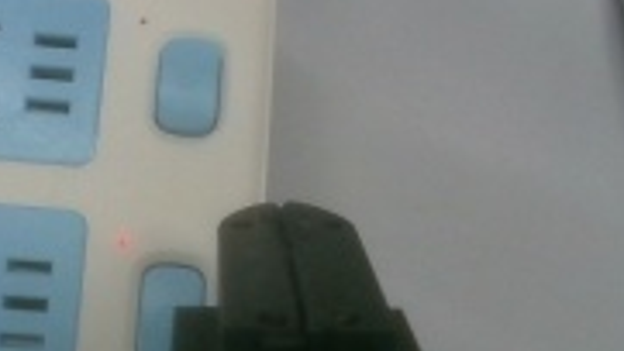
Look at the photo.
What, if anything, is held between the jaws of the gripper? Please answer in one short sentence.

The gripper's jaws are closed together with nothing visible between them.

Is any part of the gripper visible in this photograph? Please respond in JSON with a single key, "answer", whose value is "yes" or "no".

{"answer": "yes"}

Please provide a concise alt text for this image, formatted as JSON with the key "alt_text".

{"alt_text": "Dark gripper jaws near the edge of a white and blue panel with slots and buttons, beside a plain grey surface."}

Could you check which is nearer to the camera, pixel (384, 115) or pixel (77, 94)?

pixel (77, 94)

distance camera the small red light at (122, 239)
Measure in millimeters. Leave out the unit.

130

depth of pixel (518, 184) relative to pixel (256, 142), how much more
Measure in millimeters. Leave out the unit.

40

